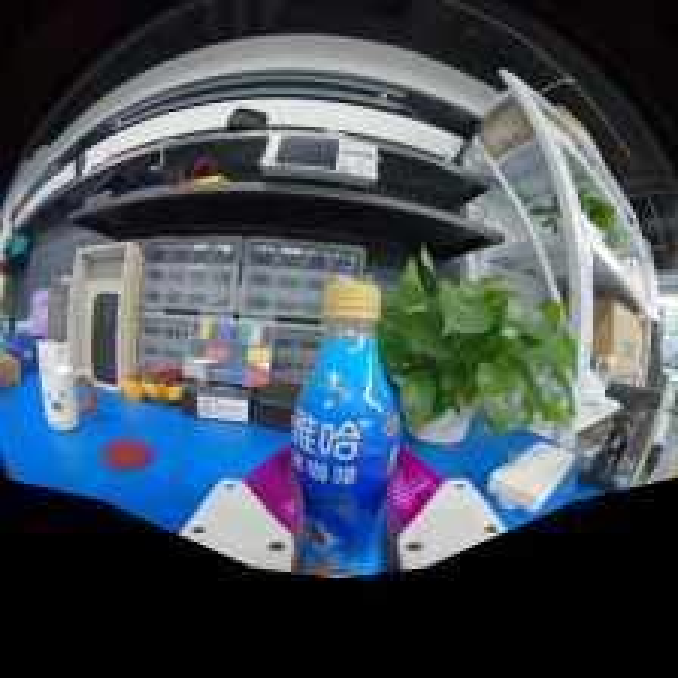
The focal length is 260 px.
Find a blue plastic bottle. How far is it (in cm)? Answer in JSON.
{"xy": [343, 440], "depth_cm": 9.3}
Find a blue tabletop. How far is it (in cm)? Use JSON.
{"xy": [183, 455], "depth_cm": 29.5}
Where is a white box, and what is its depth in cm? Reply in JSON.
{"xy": [534, 476], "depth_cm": 23.3}
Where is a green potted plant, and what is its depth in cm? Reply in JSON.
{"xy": [461, 340], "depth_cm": 32.4}
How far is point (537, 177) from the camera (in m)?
0.625
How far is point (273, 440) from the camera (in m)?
0.407
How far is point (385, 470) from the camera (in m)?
0.101
